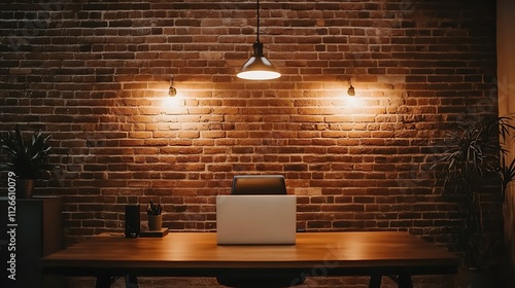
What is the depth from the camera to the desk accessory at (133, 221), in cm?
316.2
